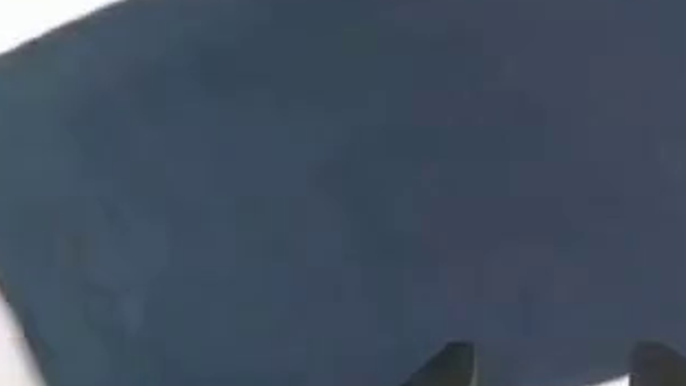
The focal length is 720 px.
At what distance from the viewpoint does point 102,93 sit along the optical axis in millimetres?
181

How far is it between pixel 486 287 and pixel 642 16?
7.0cm

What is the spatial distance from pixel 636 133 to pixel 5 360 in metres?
0.15

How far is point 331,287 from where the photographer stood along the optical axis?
0.571ft

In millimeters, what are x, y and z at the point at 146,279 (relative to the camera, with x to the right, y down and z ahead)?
(-46, 21, 184)

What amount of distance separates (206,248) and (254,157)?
0.082ft

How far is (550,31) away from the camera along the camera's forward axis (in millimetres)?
156

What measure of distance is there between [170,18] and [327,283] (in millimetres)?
69

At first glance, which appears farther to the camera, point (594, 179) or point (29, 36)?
point (29, 36)

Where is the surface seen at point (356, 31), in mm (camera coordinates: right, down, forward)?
(4, -36, 165)

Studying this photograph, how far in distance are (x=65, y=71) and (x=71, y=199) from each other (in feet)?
0.10

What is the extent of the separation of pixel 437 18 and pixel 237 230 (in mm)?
68

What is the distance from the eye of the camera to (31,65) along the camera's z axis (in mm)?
184

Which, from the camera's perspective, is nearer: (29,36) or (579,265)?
(579,265)

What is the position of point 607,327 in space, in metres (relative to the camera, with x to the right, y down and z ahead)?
(0.061, 0.031, 0.159)

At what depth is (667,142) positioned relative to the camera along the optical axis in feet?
0.50

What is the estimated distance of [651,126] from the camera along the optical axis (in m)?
0.15

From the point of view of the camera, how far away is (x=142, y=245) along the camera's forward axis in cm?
18.4

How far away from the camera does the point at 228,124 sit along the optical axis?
175 mm

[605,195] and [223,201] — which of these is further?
[223,201]

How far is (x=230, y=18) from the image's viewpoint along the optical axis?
0.562 ft
